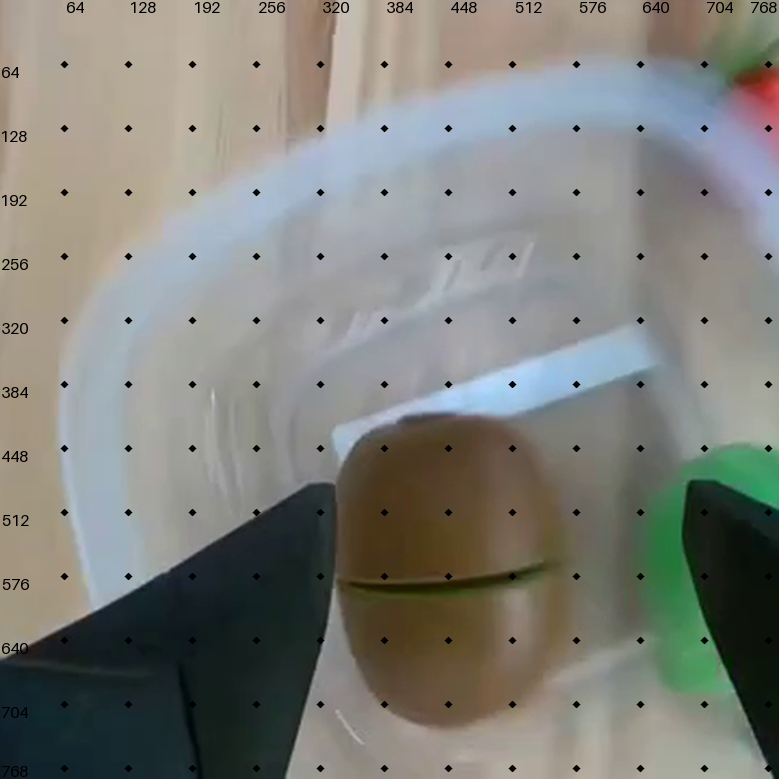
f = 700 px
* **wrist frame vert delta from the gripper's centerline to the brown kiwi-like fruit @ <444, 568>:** 23 mm down
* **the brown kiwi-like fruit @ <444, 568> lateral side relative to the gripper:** left
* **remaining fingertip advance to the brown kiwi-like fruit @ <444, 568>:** 19 mm
